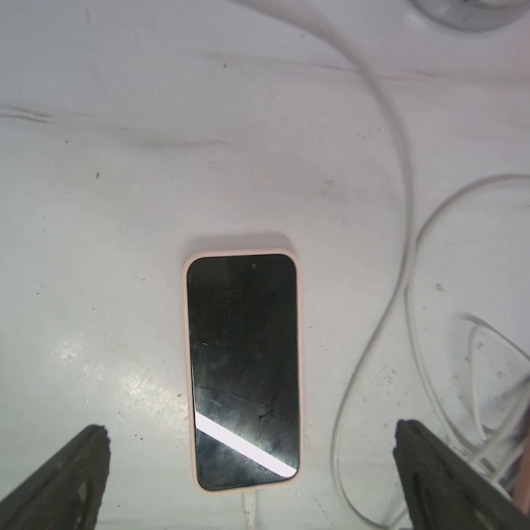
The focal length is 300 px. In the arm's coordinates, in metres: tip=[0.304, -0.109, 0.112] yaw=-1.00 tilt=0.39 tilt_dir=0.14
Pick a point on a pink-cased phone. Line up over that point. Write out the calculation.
Pink-cased phone: pixel (248, 251)
Spot straight below the gripper: (211, 330)
Gap right in the picture ≈ 0.024 m
Gap up in the picture ≈ 0.046 m
Picture right, in the arm's axes = (cos(yaw), sin(yaw)) = (cos(-1.00), sin(-1.00)) = (0.540, -0.841)
Picture up, in the arm's axes = (-sin(yaw), cos(yaw)) = (0.841, 0.540)
Move = gap right · picture right + gap up · picture up = 0.024 · (0.540, -0.841) + 0.046 · (0.841, 0.540) = (0.052, 0.005) m
New position = tip + move = (0.304, -0.109) + (0.052, 0.005) = (0.356, -0.104) m
Length of the move = √(0.052² + 0.005²) = 0.052 m
Lined up before the move (within 0.02 m)? 0.052 ≥ 0.02, so no
